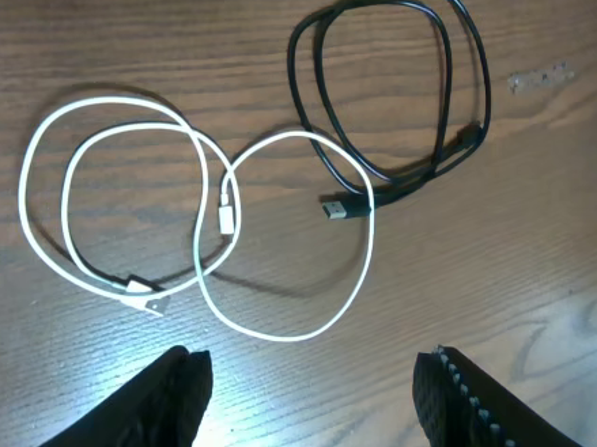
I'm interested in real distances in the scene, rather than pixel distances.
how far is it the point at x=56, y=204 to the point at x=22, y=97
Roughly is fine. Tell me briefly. My estimate is 6 centimetres.
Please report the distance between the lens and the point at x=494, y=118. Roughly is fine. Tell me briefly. Its depth is about 36 centimetres.
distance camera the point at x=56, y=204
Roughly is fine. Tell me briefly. Close to 25 centimetres.
